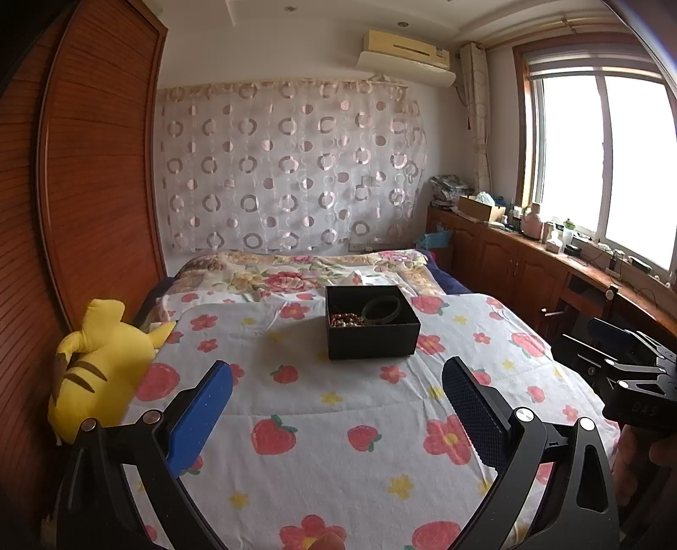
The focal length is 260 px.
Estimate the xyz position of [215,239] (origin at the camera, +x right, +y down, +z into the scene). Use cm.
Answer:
(-103.9, -41.1, 200.9)

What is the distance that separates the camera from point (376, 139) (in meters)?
1.91

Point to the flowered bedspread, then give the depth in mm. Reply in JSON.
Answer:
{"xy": [339, 423], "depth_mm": 261}

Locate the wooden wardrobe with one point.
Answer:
[84, 191]

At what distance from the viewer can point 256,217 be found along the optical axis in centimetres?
201.5

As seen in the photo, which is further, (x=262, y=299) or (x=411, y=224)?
(x=411, y=224)

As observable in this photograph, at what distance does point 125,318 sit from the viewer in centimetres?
76.0

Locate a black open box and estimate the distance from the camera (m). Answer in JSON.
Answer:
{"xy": [372, 334], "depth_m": 0.343}

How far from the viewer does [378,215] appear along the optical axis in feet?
7.22

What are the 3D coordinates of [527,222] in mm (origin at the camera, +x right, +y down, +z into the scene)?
(1295, -449, 1401)

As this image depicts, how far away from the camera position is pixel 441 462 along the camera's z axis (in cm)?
20.8

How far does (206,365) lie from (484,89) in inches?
102.91

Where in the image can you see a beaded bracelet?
[346, 320]

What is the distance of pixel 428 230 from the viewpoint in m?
2.29

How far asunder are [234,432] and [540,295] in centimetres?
156.2

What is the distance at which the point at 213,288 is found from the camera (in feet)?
3.44

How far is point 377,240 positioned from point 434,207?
2.065ft

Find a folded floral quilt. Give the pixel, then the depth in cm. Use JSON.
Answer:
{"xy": [295, 275], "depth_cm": 128.8}

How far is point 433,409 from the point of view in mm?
276

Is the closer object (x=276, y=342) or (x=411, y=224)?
(x=276, y=342)

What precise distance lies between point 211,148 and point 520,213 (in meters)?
2.45

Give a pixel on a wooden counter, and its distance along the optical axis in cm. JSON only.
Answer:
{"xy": [550, 262], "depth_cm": 106.6}

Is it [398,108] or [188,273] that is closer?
[188,273]
